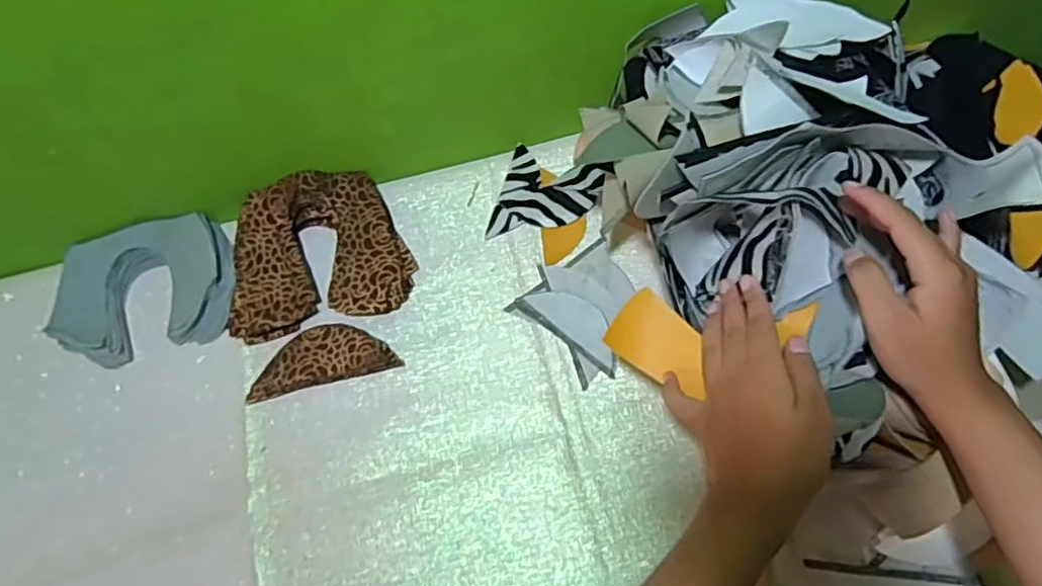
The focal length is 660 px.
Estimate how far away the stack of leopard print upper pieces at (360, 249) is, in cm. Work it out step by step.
Opposite edges: (234, 263), (417, 263)
Real span ≈ 16.9 cm
Apparent span = 417 − 234 = 183 px
Distance from the camera = focal length × real span ÷ apparent span = 660 × 16.9 ÷ 183 = 61.0 cm
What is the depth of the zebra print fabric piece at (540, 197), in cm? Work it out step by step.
Opposite edges: (485, 236), (609, 163)
Real span ≈ 13.9 cm
Apparent span = √((609 − 485)² + (236 − 163)²) = 144 px
Distance from the camera = focal length × real span ÷ apparent span = 660 × 13.9 ÷ 144 = 63.7 cm
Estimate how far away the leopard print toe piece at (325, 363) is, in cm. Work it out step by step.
Opposite edges: (246, 396), (401, 359)
Real span ≈ 13.9 cm
Apparent span = √((401 − 246)² + (396 − 359)²) = 159 px
Distance from the camera = focal length × real span ÷ apparent span = 660 × 13.9 ÷ 159 = 57.7 cm
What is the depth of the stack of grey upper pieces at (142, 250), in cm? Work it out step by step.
Opposite edges: (45, 327), (234, 274)
Real span ≈ 17.9 cm
Apparent span = √((234 − 45)² + (327 − 274)²) = 196 px
Distance from the camera = focal length × real span ÷ apparent span = 660 × 17.9 ÷ 196 = 60.3 cm
